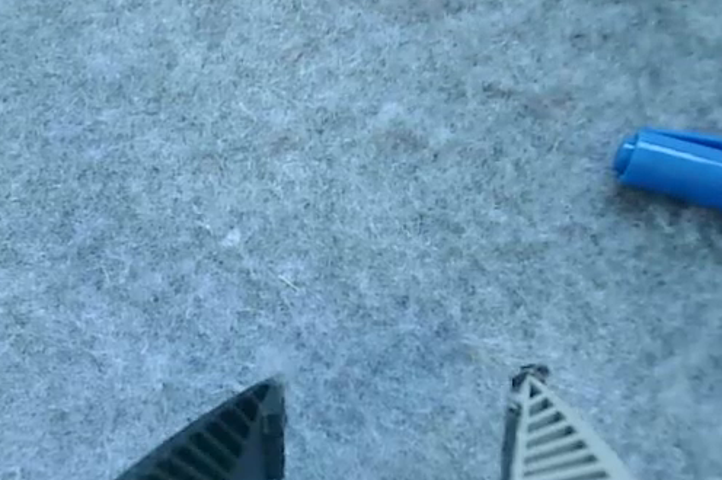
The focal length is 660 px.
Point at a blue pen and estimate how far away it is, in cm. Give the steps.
Pixel: (697, 170)
Opposite edges: (688, 201), (704, 135)
Size in pixels = √((704 - 688)² + (201 - 135)²) = 68 px
Physical size ≈ 1.4 cm
Depth = focal length · physical size / size in pixels = 660 · 1.4 / 68 = 13.6 cm
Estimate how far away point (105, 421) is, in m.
0.169
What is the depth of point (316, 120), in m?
0.169
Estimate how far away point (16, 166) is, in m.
0.189
